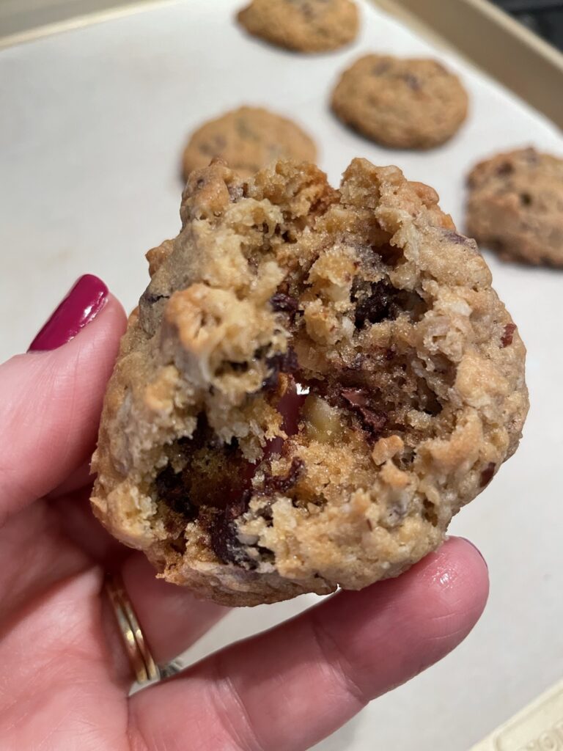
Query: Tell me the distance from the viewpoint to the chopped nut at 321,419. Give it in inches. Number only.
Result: 6.3
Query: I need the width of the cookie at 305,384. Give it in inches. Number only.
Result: 2.6
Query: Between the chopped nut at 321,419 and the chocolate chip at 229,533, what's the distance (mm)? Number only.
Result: 22
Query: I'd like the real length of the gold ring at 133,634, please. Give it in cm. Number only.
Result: 2.1
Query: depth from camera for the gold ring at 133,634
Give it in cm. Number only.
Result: 19.6
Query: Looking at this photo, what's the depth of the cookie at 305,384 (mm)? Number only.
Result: 163
